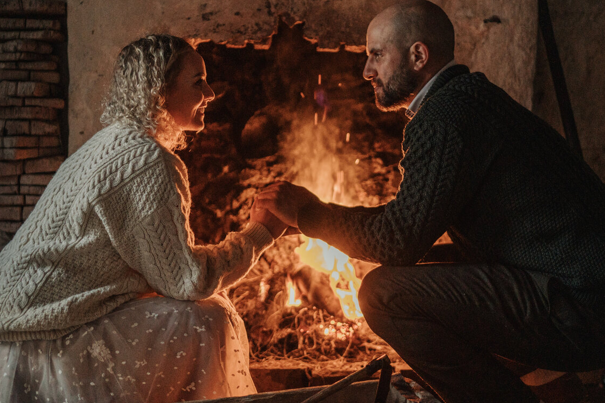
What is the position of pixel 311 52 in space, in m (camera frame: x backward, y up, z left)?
(-3.41, 0.83, -0.05)

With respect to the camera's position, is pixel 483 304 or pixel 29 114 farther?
pixel 29 114

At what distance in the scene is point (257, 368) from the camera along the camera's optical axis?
10.3 feet

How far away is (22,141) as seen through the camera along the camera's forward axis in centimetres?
360

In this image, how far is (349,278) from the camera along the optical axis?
12.0ft

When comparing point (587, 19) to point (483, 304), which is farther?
point (587, 19)

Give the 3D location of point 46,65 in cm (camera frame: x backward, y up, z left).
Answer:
(-362, 82, 154)

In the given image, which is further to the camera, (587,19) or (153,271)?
(587,19)

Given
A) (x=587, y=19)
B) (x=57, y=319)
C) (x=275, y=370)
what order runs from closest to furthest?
1. (x=57, y=319)
2. (x=275, y=370)
3. (x=587, y=19)

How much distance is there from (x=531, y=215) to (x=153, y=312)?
4.65ft

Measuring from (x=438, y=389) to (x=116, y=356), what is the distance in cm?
119

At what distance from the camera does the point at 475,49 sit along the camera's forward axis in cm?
351

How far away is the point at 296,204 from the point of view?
2661mm

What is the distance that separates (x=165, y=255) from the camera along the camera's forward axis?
223 cm

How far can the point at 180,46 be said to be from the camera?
249cm

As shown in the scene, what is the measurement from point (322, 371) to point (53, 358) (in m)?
1.45

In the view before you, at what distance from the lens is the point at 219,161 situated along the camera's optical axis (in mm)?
3415

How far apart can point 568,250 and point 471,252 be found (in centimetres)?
40

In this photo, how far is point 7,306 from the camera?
2145mm

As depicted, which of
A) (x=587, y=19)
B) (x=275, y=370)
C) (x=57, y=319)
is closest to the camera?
(x=57, y=319)

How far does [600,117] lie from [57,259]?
3.44 m

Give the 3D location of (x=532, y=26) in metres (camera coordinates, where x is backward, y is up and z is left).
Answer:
(-3.55, 0.99, -1.30)

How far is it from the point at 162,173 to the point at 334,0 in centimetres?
167
